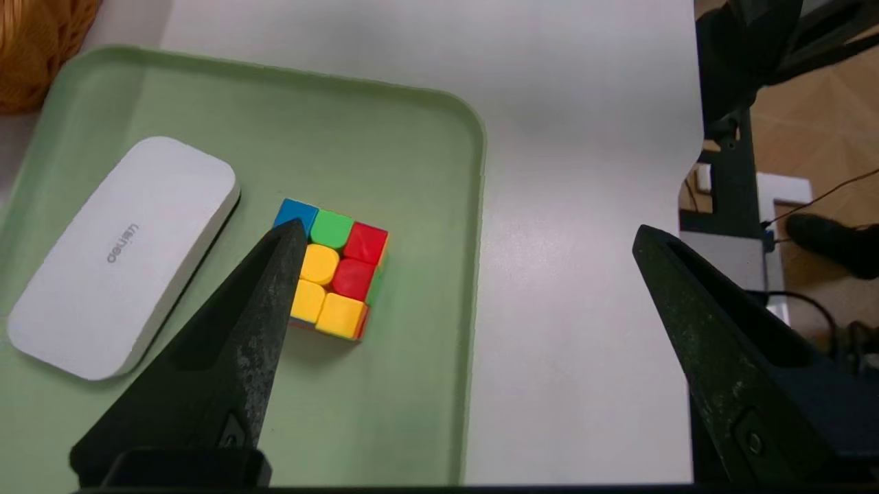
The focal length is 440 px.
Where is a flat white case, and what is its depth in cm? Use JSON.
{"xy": [124, 254], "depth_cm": 22.5}
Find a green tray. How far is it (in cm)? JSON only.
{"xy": [385, 124], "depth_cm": 29.6}
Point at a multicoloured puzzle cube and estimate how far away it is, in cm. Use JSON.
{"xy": [337, 271], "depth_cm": 21.2}
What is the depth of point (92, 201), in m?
0.23
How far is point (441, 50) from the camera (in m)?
0.32
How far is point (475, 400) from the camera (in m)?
0.26
